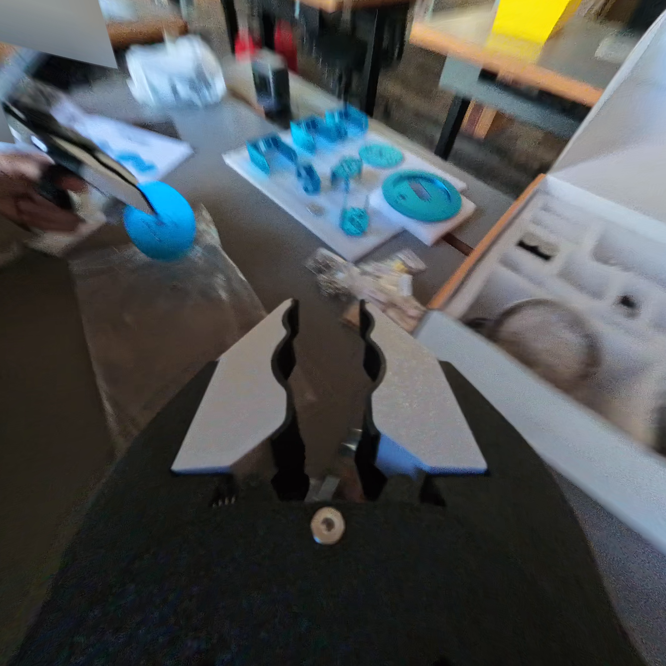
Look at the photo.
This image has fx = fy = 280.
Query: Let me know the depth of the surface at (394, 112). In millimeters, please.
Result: 2280
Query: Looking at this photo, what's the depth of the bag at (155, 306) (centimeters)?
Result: 32.1
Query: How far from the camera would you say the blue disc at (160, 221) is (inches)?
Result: 11.9
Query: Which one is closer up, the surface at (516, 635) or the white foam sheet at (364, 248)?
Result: surface at (516, 635)
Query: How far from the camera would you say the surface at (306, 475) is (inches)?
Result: 9.4
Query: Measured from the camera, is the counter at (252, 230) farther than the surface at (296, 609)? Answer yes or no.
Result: Yes.
